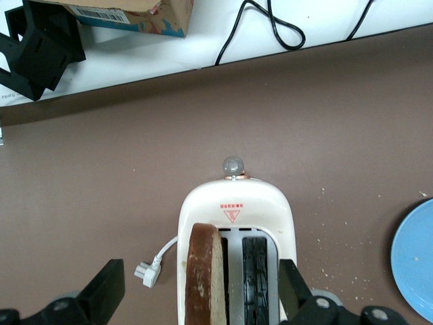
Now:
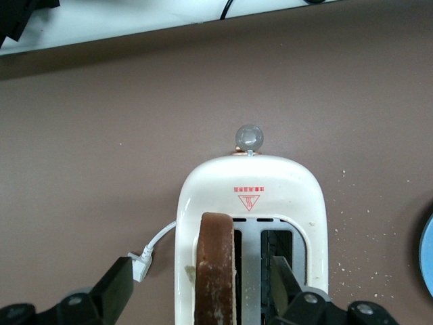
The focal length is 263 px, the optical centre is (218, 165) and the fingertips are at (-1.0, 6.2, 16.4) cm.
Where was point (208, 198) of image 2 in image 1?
[201, 213]
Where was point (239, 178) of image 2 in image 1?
[224, 197]
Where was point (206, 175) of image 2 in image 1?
[200, 195]
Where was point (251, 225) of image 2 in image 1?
[234, 234]
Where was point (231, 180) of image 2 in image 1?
[219, 199]
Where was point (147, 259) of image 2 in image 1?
[157, 267]
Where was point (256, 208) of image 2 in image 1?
[238, 220]
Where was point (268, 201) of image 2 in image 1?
[246, 214]
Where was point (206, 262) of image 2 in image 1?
[194, 255]
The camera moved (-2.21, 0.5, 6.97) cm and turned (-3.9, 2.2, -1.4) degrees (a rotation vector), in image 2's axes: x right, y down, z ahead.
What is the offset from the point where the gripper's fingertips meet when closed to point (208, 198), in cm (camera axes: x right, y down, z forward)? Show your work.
In image 1: (201, 213)
Lens distortion: small
With the camera's turn undone = (201, 213) rotated by (3.9, -2.2, 1.4) degrees = (190, 194)
Shift in x = 190 - 208 = -18 px
Pixels from centre = 190 - 218 = -28 px
Depth = (focal length * move right - pixels from centre * move ahead) / shift = (263 * (-2.21) - (-28) * 6.97) / (-18) = (-581.23 - (-195.16)) / (-18) = -386.07 / (-18) = 21.4 cm
Right of the camera = (x - centre x) * depth / focal length = (208 - 218) * 21.4 / 263 = -0.8 cm
Down from the camera = (y - centre y) * depth / focal length = (198 - 165) * 21.4 / 263 = 2.7 cm
From the fingertips = (right, down, depth) - fingertips = (-0.8, 2.7, 21.4) - (-1.0, 6.2, 16.4) = (0.2, -3.5, 5.0) cm
If I closed now, would that point be between the fingertips? no
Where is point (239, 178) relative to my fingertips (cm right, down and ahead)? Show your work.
In image 1: (224, 197)
Lens distortion: small
With the camera's turn undone = (224, 197) rotated by (3.9, -2.2, 1.4) degrees = (213, 179)
Shift in x = 213 - 239 = -26 px
Pixels from centre = 213 - 218 = -5 px
Depth = (focal length * move right - pixels from centre * move ahead) / shift = (263 * (-2.21) - (-5) * 6.97) / (-26) = (-581.23 - (-34.85)) / (-26) = -546.38 / (-26) = 21.0 cm
Right of the camera = (x - centre x) * depth / focal length = (239 - 218) * 21.0 / 263 = 1.7 cm
Down from the camera = (y - centre y) * depth / focal length = (178 - 165) * 21.0 / 263 = 1.0 cm
From the fingertips = (right, down, depth) - fingertips = (1.7, 1.0, 21.0) - (-1.0, 6.2, 16.4) = (2.7, -5.2, 4.6) cm
If I closed now, would that point be between the fingertips? no
